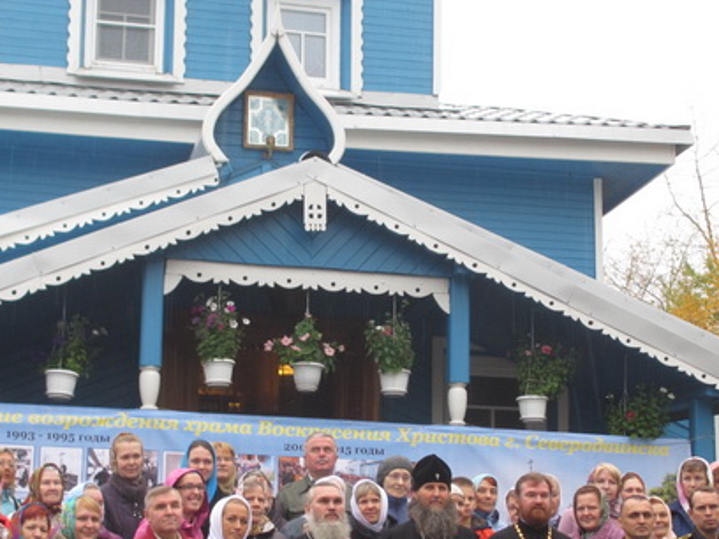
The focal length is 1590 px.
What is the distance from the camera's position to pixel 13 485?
35.1 ft

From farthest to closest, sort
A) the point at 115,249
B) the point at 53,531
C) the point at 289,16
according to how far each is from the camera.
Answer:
1. the point at 289,16
2. the point at 115,249
3. the point at 53,531

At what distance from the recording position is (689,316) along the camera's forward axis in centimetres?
3233

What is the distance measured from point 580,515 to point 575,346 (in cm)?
548

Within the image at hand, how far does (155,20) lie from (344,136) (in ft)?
15.2

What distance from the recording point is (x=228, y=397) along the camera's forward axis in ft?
54.3

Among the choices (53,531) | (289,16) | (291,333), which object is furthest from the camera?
(289,16)

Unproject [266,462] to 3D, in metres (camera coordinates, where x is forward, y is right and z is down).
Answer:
(13.65, -0.80, 1.66)

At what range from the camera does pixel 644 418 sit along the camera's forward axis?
14923mm

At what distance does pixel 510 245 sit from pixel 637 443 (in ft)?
7.05

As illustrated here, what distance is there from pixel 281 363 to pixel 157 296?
2.53 meters

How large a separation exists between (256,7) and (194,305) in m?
7.25

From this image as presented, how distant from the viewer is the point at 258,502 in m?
9.48

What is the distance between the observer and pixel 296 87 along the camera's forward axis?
16774 millimetres

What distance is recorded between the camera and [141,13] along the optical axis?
825 inches

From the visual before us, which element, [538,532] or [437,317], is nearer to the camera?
[538,532]

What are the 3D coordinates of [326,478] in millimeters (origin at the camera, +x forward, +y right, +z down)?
(9790, -202, 1293)

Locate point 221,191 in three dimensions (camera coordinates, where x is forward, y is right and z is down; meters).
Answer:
(13.89, -1.21, -0.68)

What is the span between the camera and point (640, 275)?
39.8 meters

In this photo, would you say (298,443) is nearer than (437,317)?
Yes

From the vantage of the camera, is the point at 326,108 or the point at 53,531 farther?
the point at 326,108

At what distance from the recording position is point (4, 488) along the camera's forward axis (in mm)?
10460

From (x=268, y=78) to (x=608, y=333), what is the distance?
4.84 metres
